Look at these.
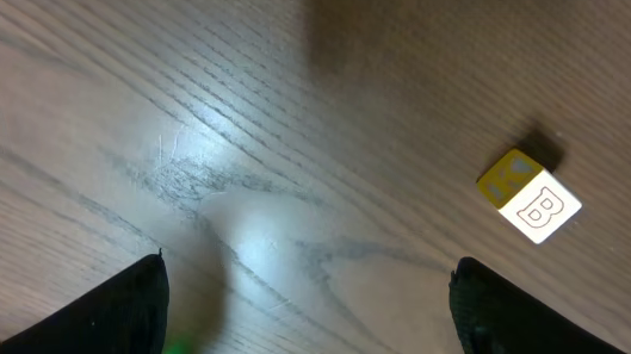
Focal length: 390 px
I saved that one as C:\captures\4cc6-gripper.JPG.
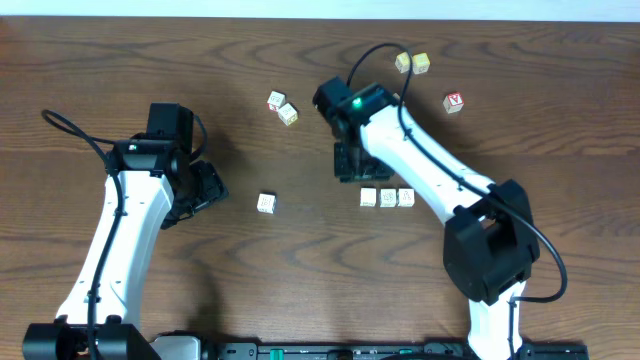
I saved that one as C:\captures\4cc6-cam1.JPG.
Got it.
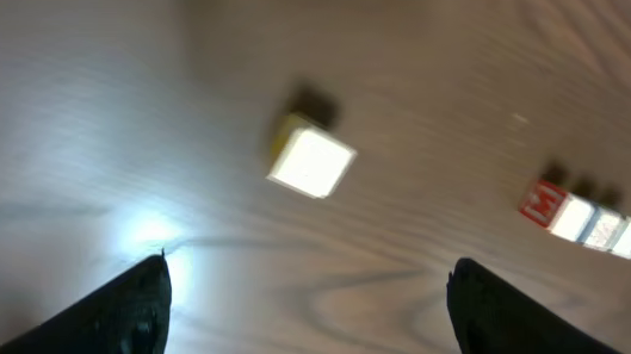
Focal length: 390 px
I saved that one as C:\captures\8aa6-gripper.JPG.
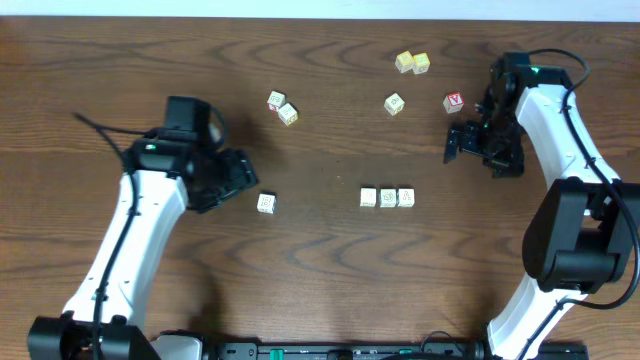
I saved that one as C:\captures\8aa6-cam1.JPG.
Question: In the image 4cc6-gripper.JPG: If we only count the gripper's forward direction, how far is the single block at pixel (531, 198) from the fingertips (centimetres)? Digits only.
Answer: 8.4

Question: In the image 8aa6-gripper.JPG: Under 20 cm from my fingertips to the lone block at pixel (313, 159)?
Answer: Yes.

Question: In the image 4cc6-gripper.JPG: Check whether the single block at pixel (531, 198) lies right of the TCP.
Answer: Yes.

